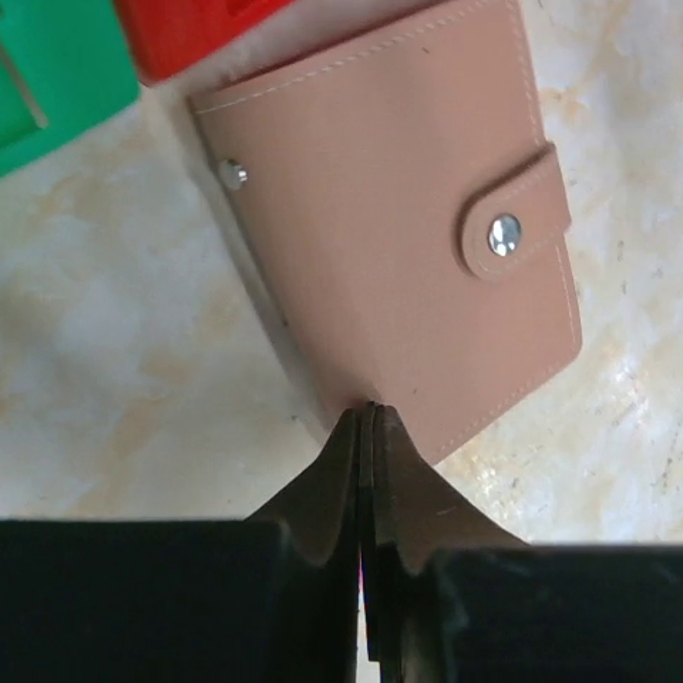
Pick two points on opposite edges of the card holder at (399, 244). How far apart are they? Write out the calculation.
Actual size ≈ 10.2 cm
Opposite edges: (349, 41), (496, 416)
Size in the image = √((496 − 349)² + (416 − 41)²) = 403 px
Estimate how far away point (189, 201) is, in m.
0.134
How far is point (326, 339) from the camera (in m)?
0.143
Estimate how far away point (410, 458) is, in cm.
11.2
